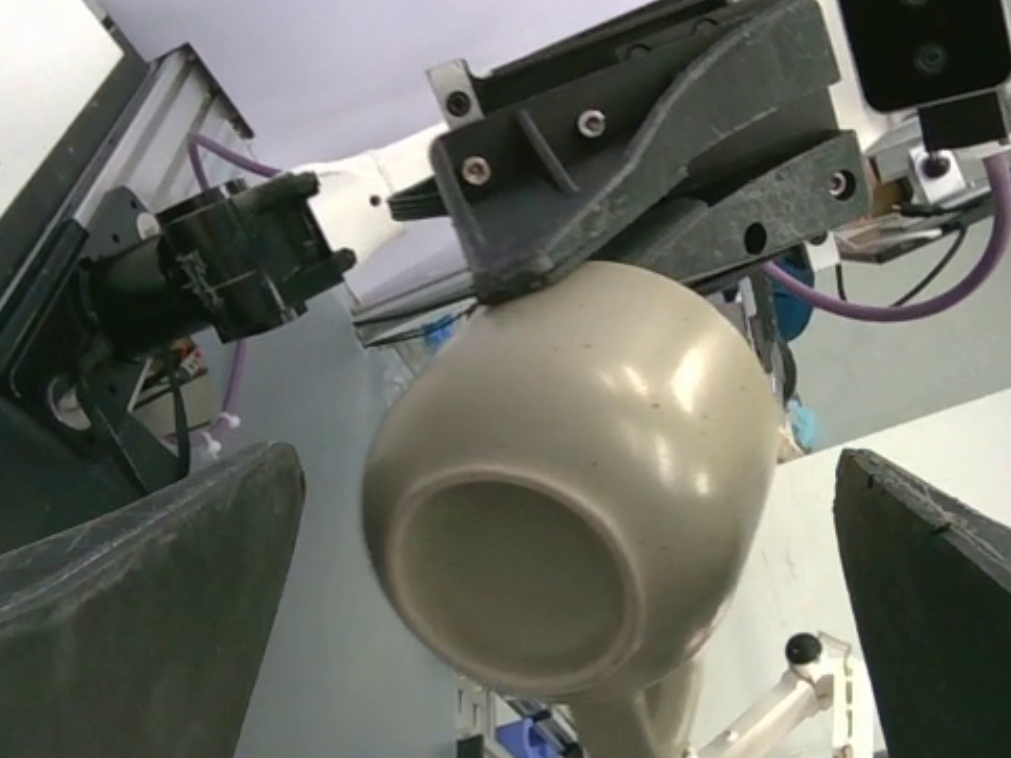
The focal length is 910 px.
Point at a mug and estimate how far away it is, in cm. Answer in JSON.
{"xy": [567, 477], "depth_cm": 12.0}
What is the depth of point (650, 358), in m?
0.134
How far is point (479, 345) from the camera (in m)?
0.137
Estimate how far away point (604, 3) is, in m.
0.768
